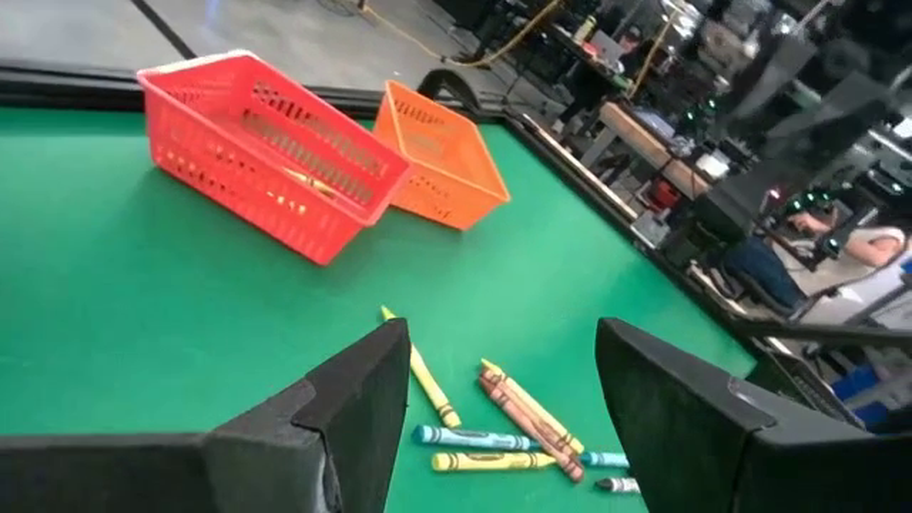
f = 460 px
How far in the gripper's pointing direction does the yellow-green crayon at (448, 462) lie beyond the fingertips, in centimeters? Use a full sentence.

The approach depth from the fingertips to the yellow-green crayon at (448, 462) is about 9.6 cm.

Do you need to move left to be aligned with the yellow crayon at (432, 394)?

Yes

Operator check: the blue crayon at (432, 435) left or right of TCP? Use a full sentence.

The blue crayon at (432, 435) lies to the gripper's left.

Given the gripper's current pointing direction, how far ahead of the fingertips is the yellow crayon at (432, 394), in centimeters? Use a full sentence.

The yellow crayon at (432, 394) lies ahead of the gripper tips, along the gripper axis, by 13.1 cm.

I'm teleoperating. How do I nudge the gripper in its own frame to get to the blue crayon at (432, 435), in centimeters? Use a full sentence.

The TCP reaches the blue crayon at (432, 435) after a tool-frame translation of 2.5 cm to the left, 11.9 cm down and 10.5 cm forward.

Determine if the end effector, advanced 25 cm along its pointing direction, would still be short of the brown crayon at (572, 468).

No

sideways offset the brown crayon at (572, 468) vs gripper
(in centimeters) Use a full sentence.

The lateral move that lines the hand up with the brown crayon at (572, 468) is 6.1 cm to the right.

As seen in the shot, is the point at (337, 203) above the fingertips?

Yes.

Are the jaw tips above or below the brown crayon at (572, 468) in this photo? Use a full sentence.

In the photo, the jaw tips are above the brown crayon at (572, 468).

